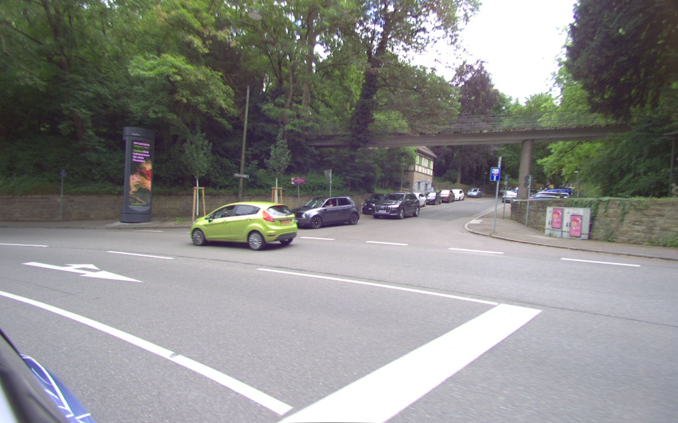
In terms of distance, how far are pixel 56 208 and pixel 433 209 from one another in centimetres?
2865

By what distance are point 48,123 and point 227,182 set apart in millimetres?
12902

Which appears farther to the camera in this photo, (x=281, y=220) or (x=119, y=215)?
(x=119, y=215)

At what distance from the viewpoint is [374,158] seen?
34.1 meters

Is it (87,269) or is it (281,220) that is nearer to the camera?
(87,269)

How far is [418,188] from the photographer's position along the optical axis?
45.5 metres

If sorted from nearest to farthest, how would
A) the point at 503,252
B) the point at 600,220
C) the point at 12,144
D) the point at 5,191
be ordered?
the point at 503,252
the point at 600,220
the point at 5,191
the point at 12,144

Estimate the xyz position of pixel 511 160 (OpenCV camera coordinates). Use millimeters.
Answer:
(28727, -7851, 57107)

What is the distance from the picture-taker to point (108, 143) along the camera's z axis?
23.8 m

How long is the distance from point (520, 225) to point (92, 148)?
27.4 metres

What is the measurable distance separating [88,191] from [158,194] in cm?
374

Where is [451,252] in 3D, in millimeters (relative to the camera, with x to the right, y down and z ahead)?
(3305, 1151, 9888)

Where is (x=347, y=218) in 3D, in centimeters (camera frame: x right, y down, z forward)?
(71, 39, 1793)

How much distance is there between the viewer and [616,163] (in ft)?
62.4

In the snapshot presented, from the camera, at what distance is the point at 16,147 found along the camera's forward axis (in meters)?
22.2

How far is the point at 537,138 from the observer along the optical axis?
29.3m

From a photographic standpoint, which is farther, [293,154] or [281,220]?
[293,154]

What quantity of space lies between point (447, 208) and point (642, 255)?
2589 centimetres

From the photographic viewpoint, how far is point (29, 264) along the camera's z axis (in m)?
9.14

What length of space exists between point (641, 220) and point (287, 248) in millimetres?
12678

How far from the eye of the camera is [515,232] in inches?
707

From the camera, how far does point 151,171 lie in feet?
61.0

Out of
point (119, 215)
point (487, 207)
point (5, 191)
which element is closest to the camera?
point (119, 215)
